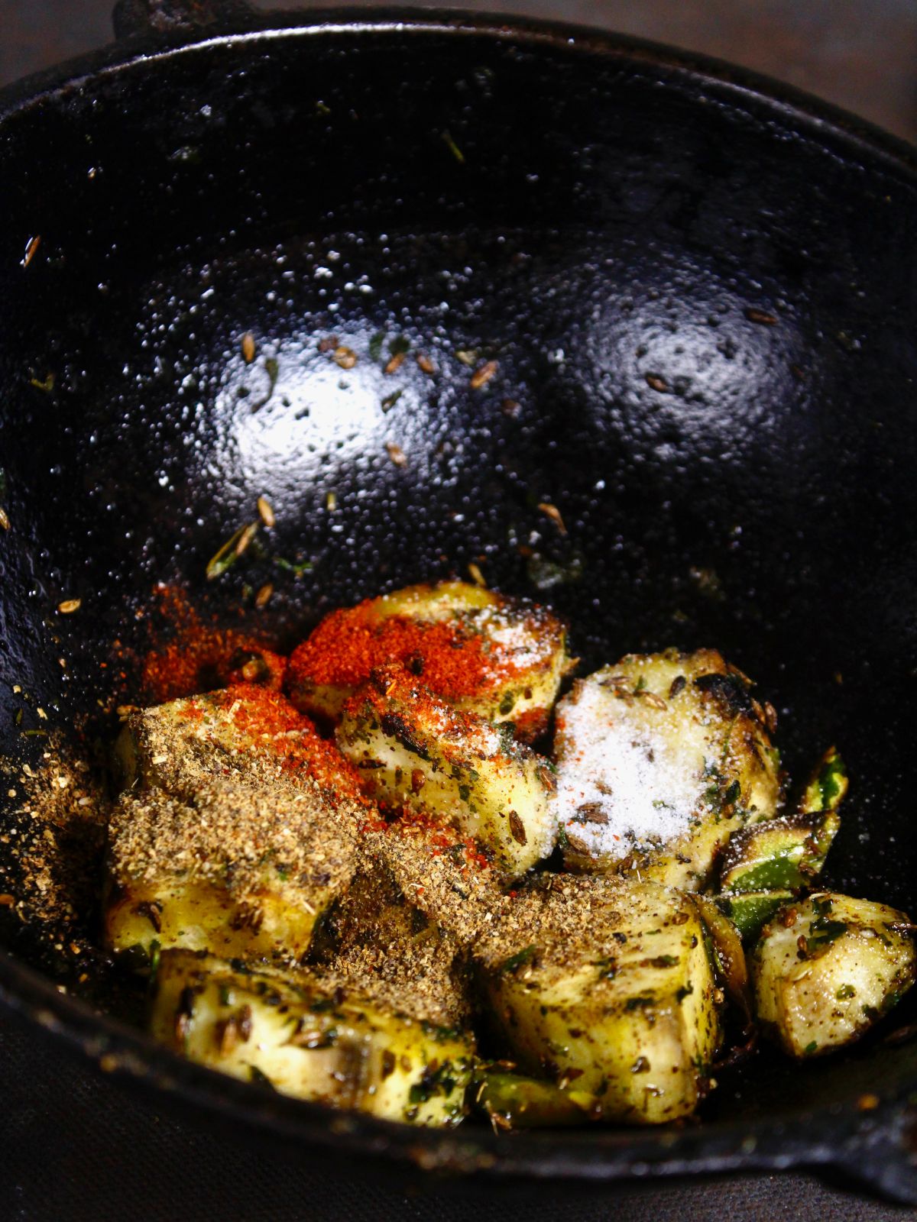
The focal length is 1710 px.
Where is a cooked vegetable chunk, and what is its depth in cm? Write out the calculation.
Pixel: (309, 1039)
Endpoints: (156, 993), (464, 1087)
Size in the image = sqrt((464 - 156)^2 + (1087 - 993)^2) = 322 px
Real size ≈ 4.5 cm
Distance from the camera = focal length * real size / size in the image = 1710 * 4.5 / 322 = 23.9 cm
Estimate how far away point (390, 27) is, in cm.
31.0
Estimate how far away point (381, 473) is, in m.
0.344
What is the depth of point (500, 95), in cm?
32.0
